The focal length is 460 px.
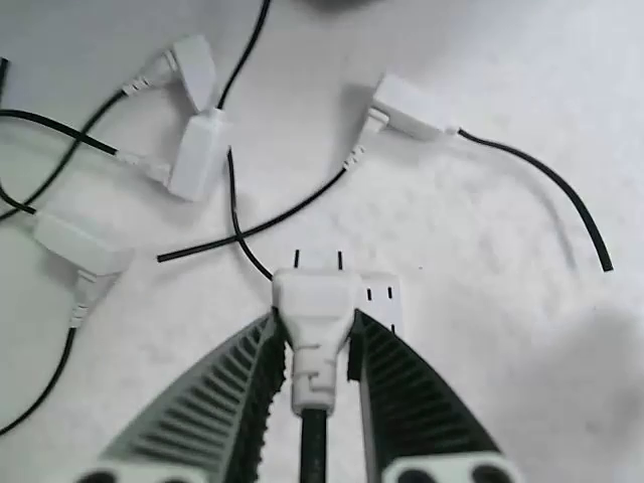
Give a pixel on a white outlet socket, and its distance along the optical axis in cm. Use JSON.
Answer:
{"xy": [382, 298], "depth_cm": 26.9}

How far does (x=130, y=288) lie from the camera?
10.51 inches

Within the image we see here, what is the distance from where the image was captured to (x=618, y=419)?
0.28 metres

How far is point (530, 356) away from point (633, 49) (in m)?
0.19

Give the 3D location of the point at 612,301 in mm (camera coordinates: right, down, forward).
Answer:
(179, 38, 274)

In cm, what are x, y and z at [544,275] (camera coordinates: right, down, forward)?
(13.7, 2.2, 27.2)

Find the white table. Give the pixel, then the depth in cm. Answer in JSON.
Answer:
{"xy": [523, 333], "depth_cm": 27.3}

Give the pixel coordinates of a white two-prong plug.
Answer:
(314, 292)

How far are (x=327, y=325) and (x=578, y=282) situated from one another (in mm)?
218

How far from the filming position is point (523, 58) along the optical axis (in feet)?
0.87

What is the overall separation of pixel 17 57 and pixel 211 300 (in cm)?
17.9

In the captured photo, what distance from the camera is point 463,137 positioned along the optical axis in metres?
0.27

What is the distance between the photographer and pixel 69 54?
263 mm

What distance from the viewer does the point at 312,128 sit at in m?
0.26

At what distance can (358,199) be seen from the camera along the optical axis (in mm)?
266

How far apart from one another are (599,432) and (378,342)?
24.4 centimetres

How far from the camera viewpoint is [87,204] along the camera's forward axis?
264mm
